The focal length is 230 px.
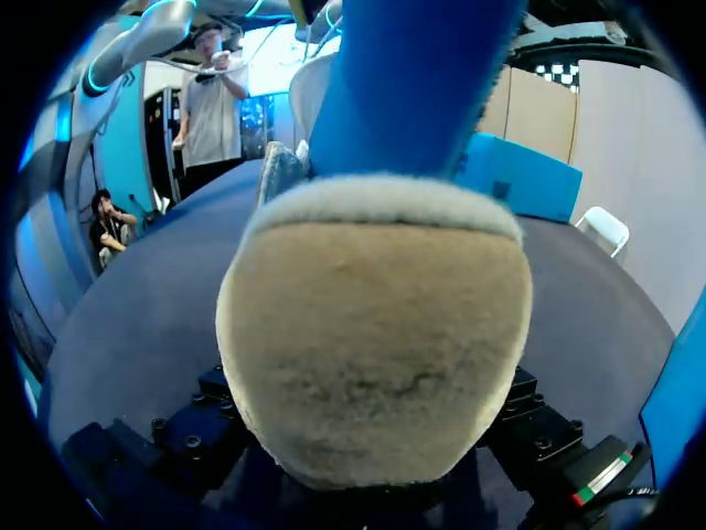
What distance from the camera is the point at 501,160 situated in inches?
12.82

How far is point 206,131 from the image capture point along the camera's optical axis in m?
0.92

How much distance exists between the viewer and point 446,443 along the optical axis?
45 millimetres

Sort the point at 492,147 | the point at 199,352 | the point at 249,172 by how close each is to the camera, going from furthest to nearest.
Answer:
the point at 249,172, the point at 492,147, the point at 199,352

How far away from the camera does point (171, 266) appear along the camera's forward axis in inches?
8.00

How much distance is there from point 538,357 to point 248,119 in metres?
2.36

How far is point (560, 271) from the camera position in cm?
23.5

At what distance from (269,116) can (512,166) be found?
2.13 metres

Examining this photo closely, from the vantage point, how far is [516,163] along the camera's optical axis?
32.8 cm

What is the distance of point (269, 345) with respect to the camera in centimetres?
4.3

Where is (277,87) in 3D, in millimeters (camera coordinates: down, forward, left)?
(-1403, 1260, 697)

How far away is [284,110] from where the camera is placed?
1647 millimetres

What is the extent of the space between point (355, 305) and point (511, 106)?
2.78 metres

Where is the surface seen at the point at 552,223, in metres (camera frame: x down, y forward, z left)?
(-0.107, 0.392, -0.409)

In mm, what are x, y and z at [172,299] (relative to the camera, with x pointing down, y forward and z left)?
(27, 163, 188)

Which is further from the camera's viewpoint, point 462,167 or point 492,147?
point 462,167

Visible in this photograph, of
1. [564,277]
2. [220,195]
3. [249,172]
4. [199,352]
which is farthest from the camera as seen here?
[249,172]

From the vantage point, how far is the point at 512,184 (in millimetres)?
353

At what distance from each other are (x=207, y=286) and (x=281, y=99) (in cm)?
216.6

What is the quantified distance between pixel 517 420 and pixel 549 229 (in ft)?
1.51

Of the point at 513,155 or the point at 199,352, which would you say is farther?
the point at 513,155

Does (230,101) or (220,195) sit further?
(230,101)

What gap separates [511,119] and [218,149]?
2634mm
